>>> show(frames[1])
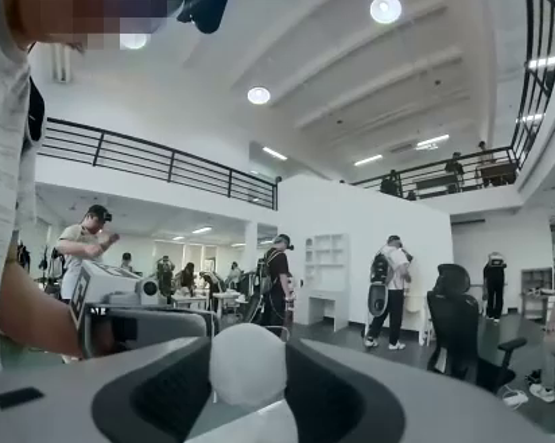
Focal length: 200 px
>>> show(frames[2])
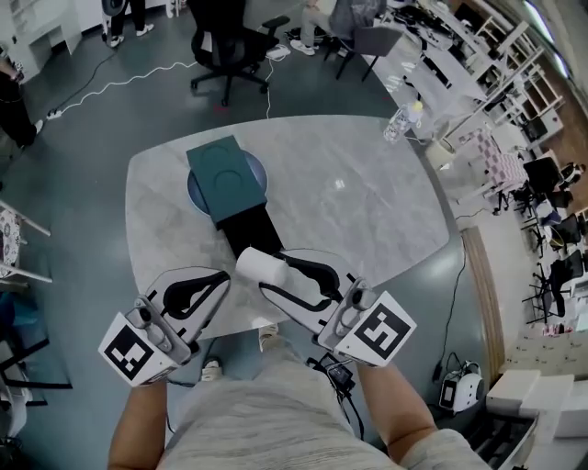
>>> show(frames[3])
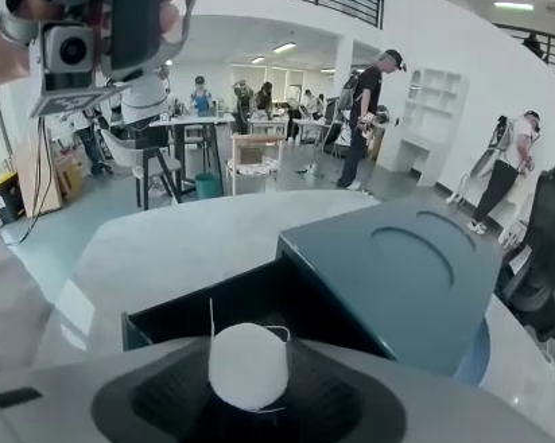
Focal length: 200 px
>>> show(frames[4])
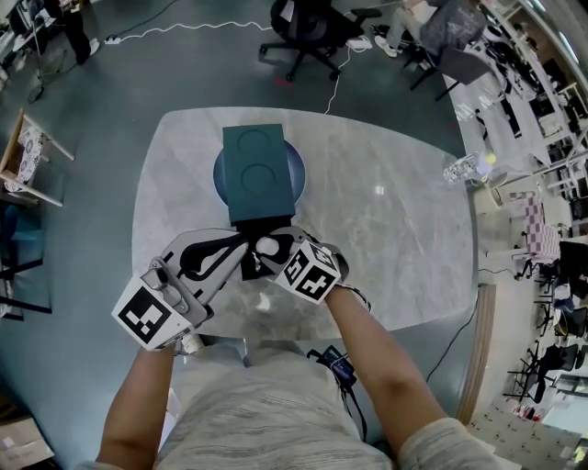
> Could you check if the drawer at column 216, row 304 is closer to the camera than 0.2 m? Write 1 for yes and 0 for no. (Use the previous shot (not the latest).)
1
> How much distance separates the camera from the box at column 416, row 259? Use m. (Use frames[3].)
0.16 m
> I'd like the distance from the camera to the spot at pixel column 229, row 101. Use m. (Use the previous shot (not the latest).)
4.22 m
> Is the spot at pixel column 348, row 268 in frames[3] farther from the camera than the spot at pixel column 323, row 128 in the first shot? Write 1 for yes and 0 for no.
0
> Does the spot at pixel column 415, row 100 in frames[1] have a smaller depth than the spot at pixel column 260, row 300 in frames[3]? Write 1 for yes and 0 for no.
0
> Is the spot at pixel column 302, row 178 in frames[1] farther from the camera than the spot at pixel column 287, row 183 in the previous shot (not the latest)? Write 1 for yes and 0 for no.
1
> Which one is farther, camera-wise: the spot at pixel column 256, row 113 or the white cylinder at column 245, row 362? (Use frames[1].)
the spot at pixel column 256, row 113
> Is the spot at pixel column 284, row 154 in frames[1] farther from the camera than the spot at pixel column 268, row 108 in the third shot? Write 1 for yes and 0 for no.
1
